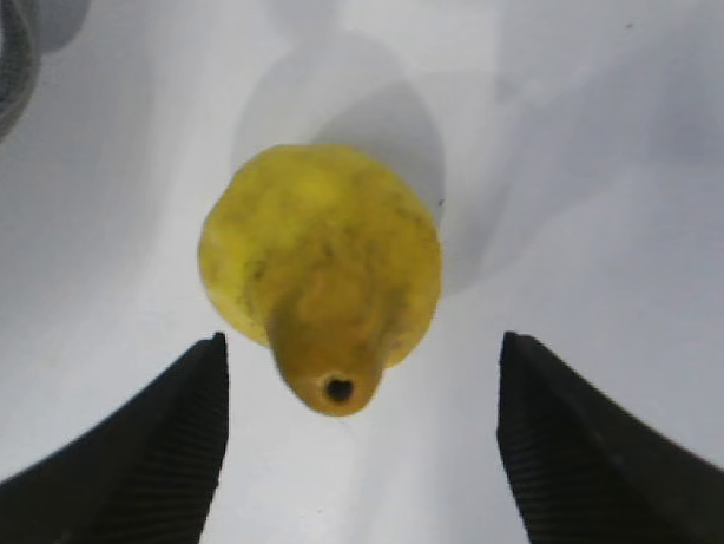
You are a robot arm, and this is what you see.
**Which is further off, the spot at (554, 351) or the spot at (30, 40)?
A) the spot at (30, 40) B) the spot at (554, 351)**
B

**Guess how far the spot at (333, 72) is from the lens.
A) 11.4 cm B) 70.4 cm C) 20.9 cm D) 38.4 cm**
C

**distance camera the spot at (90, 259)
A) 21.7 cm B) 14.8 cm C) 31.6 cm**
A

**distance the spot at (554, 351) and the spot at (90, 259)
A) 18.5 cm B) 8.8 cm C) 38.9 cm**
A

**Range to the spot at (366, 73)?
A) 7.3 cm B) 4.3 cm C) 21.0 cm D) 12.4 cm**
C

